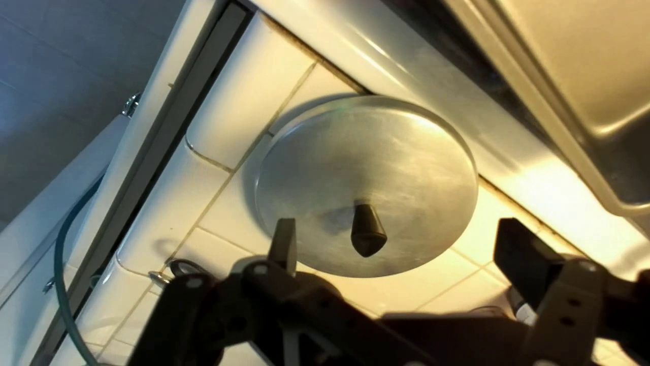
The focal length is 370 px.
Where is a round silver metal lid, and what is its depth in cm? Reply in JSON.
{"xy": [368, 151], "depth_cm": 22.7}
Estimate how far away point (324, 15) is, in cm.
20.4
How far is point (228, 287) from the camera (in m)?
0.11
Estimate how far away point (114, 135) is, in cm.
107.3
